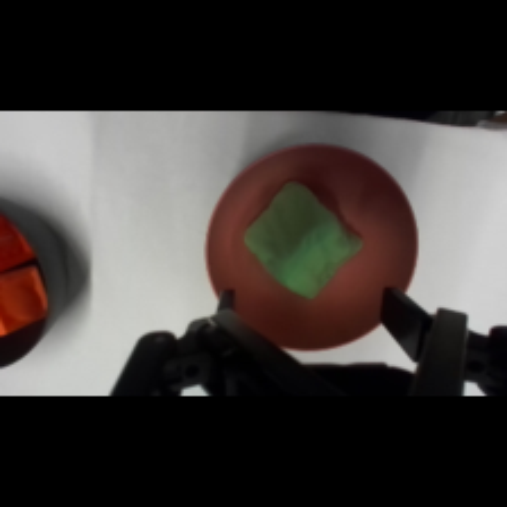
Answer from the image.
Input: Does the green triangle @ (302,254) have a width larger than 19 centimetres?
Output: no
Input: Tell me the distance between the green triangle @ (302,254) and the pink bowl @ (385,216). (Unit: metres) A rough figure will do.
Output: 0.08 metres
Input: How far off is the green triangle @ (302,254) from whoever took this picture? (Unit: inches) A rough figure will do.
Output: 9 inches
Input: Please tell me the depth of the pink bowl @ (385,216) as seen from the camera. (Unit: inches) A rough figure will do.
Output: 10 inches
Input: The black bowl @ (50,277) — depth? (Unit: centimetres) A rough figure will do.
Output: 25 centimetres
